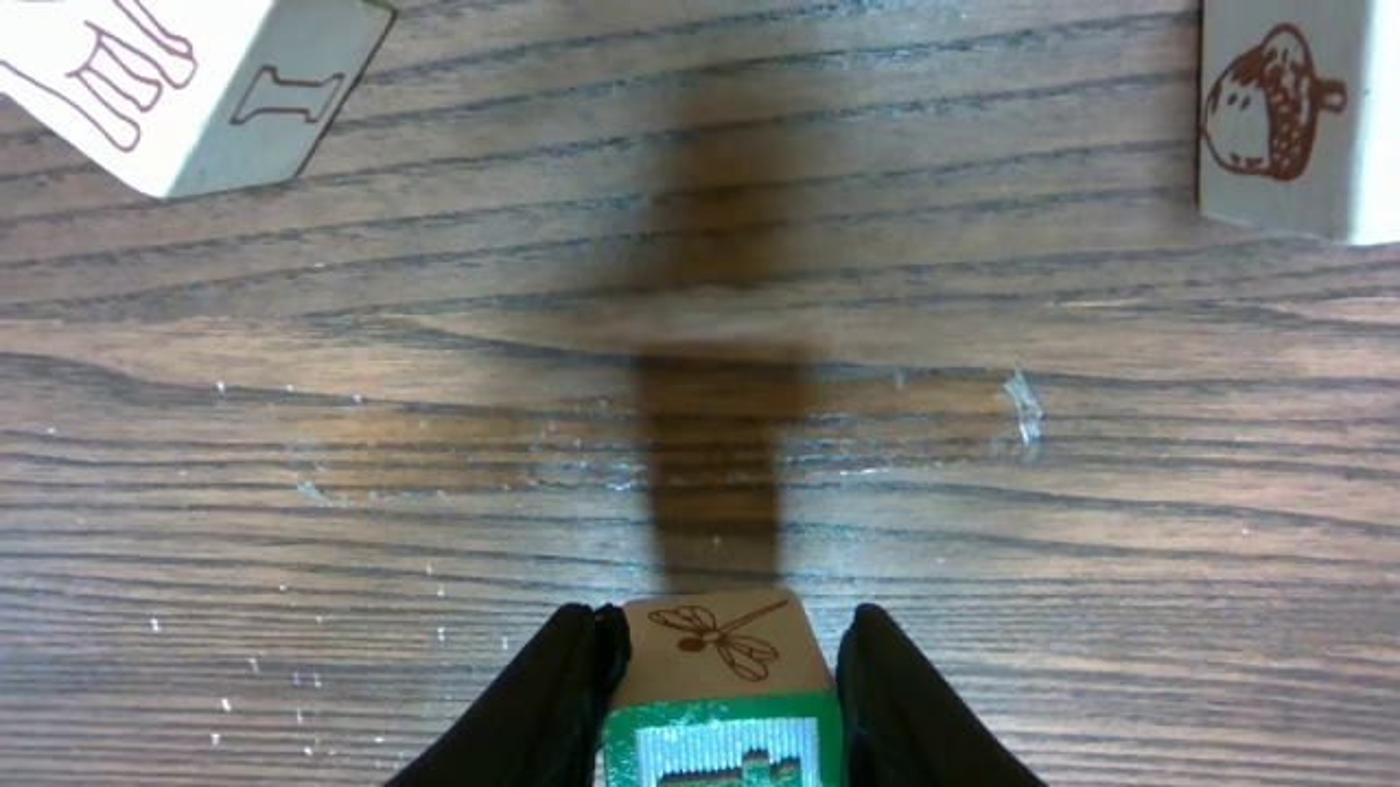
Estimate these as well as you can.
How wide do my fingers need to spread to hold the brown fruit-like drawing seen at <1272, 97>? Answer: About 0.017 m
